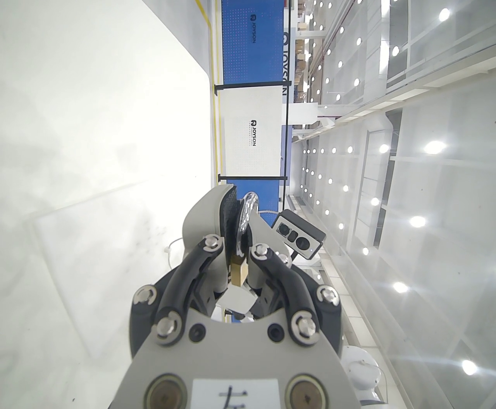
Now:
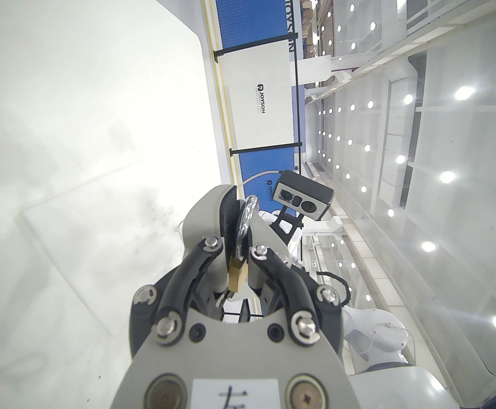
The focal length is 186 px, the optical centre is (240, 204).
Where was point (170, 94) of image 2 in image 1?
[179, 123]
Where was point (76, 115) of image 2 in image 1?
[98, 133]
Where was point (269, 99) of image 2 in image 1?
[260, 134]
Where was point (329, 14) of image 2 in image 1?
[320, 67]
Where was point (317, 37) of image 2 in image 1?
[307, 86]
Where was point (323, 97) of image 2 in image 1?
[309, 138]
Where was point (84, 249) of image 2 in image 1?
[81, 261]
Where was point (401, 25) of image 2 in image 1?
[382, 84]
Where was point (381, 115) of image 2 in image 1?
[359, 160]
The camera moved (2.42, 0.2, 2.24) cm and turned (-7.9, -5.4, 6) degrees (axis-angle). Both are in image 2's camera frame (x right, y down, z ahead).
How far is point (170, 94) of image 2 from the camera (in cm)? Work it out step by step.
Match in image 1: (179, 123)
Lens distortion: small
Corrected for the turn = (179, 123) rotated by (7.9, 5.4, -6) degrees = (185, 100)
Parallax in x = 185 − 170 = 15 px
Pixels from centre = 185 − 240 = -55 px
Depth = (focal length × move right − pixels from centre × move ahead) / parallax = (186 × 2.42 − (-55) × 2.24) / 15 = (450.12 − (-123.2)) / 15 = 573.32 / 15 = 38.2 cm
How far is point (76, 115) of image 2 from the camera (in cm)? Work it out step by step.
Match in image 1: (98, 133)
Lens distortion: too large to triangulate
Depth ≈ 19.9 cm
